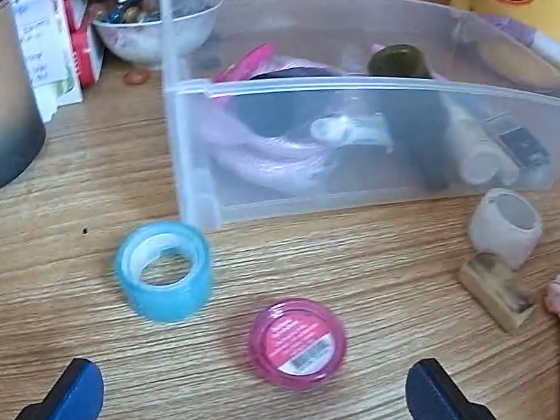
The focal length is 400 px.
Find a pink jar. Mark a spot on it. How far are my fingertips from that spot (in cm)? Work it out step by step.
Where the fingertips would meet: pixel (254, 358), depth ≈ 13.1 cm
Pink jar: pixel (298, 344), depth ≈ 13.8 cm
Ahead = object depth − fingertip depth = 13.8 − 13.1 = 0.7 cm
Right of the fingertips ≈ 1.6 cm
Down from the fingertips ≈ -0.3 cm
Distance = √(ahead² + right² + down²) = √(0.7² + 1.6² + (-0.3)²) = 1.8 cm
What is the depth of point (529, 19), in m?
0.258
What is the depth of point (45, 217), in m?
0.188
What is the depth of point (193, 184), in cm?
15.7
